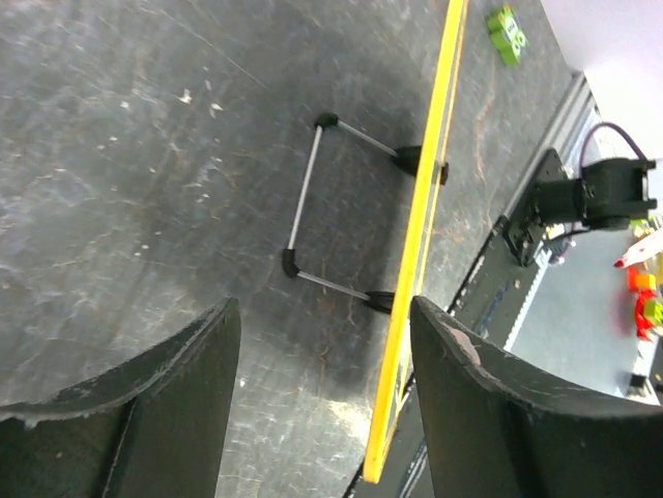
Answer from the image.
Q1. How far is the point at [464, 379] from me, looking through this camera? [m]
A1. The estimated depth of the point at [464, 379] from the camera is 0.084 m.

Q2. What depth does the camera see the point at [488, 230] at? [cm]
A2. The estimated depth of the point at [488, 230] from the camera is 58.4 cm.

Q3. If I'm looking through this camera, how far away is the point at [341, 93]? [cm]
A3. The range from the camera to the point at [341, 93] is 43.6 cm.

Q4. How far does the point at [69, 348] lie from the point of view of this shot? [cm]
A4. The distance from the camera to the point at [69, 348] is 28.6 cm.

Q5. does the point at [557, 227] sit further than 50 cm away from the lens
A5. yes

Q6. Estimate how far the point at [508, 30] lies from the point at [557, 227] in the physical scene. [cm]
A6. In the real scene, the point at [557, 227] and the point at [508, 30] are separated by 30.0 cm, point to point.

